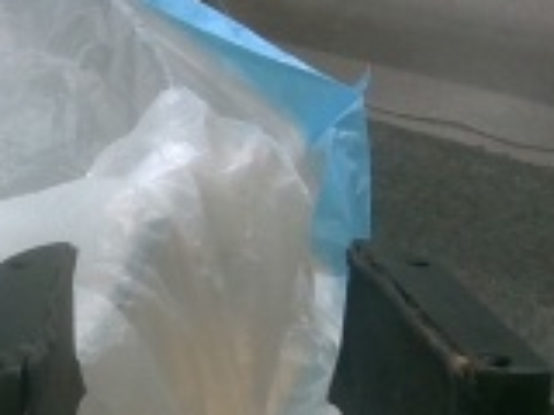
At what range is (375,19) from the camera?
75.35 inches

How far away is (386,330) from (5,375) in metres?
0.045

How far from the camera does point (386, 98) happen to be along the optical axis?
1678 millimetres

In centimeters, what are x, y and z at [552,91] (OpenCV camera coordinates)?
(56.6, -24.1, 172.9)

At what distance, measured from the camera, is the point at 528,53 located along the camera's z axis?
1831mm

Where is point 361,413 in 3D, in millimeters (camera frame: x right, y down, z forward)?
(10, 26, 97)

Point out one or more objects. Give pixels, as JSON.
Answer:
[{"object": "white bag", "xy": [188, 261]}]

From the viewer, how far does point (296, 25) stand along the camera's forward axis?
1.871 metres

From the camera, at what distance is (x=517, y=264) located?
1.349 metres

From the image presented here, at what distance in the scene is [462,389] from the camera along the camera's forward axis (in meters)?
0.076

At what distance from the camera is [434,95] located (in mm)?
1694

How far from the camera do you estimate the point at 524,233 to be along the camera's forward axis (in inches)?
55.32
